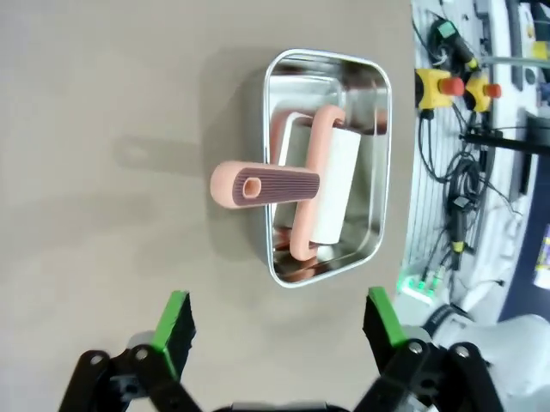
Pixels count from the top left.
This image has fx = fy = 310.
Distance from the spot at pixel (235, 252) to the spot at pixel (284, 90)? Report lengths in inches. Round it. 6 in
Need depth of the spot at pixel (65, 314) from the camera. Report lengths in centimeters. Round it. 21 cm
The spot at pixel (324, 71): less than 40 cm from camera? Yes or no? yes
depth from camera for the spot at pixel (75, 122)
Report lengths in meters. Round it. 0.19 m
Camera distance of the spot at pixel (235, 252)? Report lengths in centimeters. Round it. 28 cm
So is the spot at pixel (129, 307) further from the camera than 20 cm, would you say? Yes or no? yes
